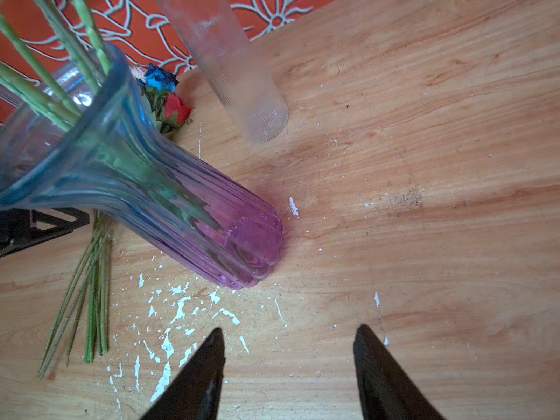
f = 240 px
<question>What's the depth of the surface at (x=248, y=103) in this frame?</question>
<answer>That's 32.4 centimetres.</answer>
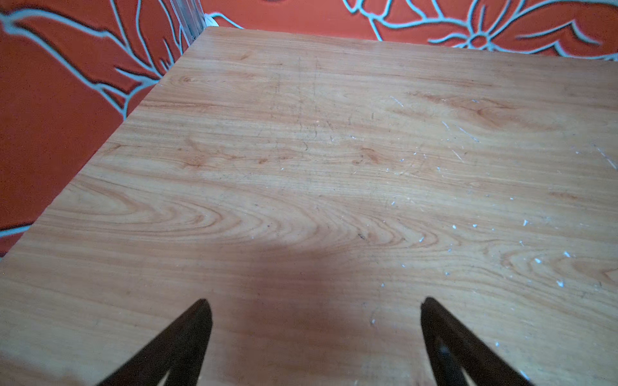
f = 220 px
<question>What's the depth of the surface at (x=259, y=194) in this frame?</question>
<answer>That's 20.4 centimetres.</answer>
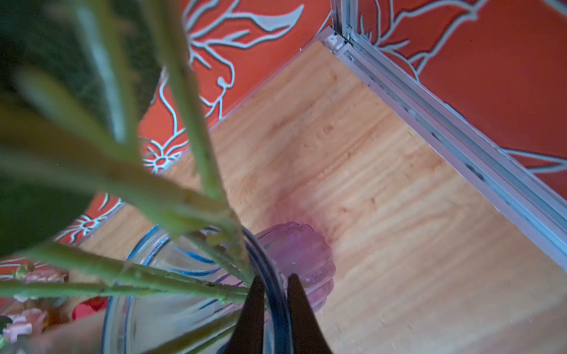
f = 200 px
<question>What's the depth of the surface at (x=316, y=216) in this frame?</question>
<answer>That's 29.5 centimetres.</answer>
